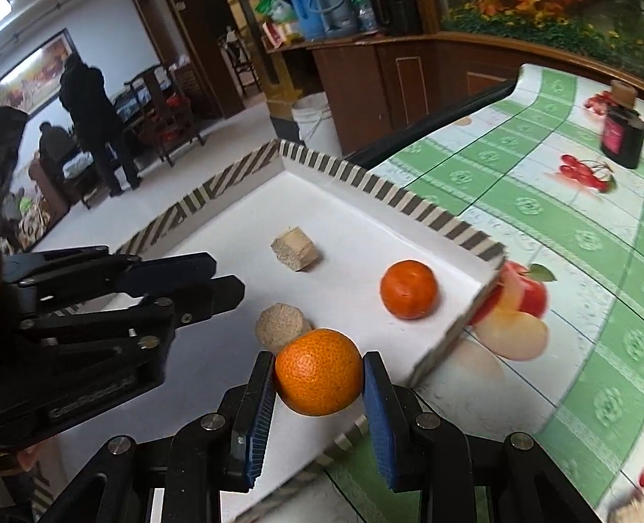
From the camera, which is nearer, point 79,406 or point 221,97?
point 79,406

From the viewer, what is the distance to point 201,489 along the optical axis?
0.049 m

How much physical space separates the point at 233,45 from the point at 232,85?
0.870 metres

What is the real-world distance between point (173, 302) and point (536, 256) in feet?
0.722

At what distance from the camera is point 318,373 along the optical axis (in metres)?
0.104

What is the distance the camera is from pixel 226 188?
10.61 inches

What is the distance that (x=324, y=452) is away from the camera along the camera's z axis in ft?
0.346

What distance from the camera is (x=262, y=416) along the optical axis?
8.1cm

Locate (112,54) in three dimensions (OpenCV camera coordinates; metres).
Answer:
(-2.751, -2.855, 2.852)

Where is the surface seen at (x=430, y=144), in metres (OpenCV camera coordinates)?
(0.113, -0.122, 0.301)

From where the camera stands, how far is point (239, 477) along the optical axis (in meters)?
0.059

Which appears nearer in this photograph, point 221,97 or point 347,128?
point 347,128

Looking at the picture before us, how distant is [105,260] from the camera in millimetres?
140

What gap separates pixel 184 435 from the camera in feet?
0.213

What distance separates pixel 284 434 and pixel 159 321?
8.5 centimetres

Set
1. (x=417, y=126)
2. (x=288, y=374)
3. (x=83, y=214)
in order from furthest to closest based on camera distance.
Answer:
(x=83, y=214) → (x=417, y=126) → (x=288, y=374)

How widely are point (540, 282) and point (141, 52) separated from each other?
4.896 meters
